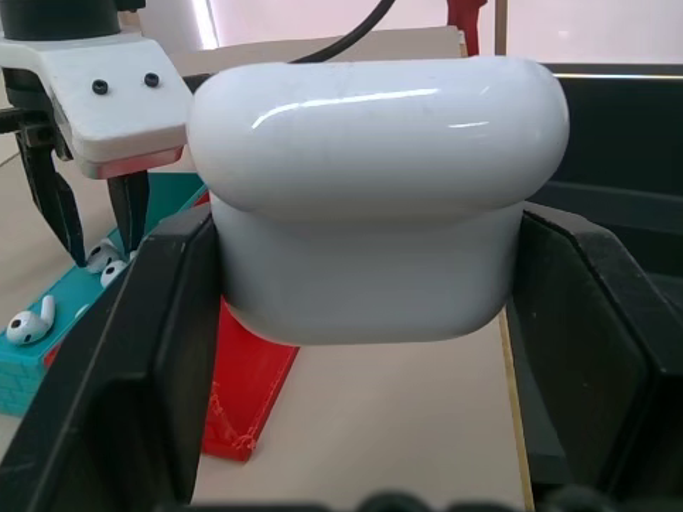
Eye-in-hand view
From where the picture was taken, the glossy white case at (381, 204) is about 7.6cm away.
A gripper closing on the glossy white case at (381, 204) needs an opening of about 4.7cm.
